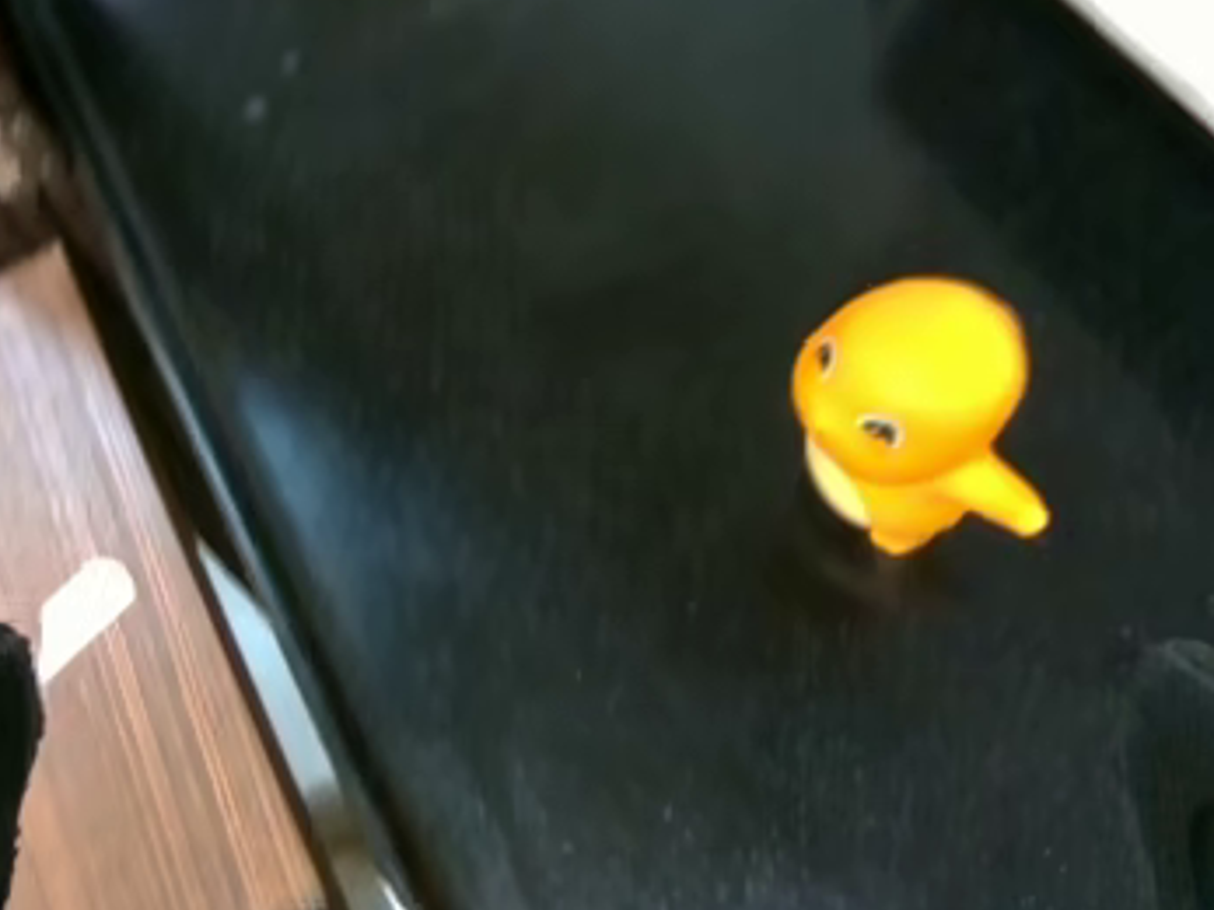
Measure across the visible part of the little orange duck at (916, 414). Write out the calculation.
Actual span ≈ 5.9 cm
Edge pixels: (804, 430), (1018, 400)
Span in pixels = sqrt((1018 - 804)^2 + (430 - 400)^2) = 216 px
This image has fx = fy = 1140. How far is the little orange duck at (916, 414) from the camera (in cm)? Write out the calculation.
Distance = focal length * actual span / span in pixels = 1140 * 5.9 / 216 = 31.1 cm
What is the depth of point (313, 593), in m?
0.454
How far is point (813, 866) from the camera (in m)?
0.391
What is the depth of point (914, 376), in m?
0.309
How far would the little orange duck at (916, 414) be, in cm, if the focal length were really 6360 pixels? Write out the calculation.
Distance = focal length * actual span / span in pixels = 6360 * 5.9 / 216 = 173.7 cm
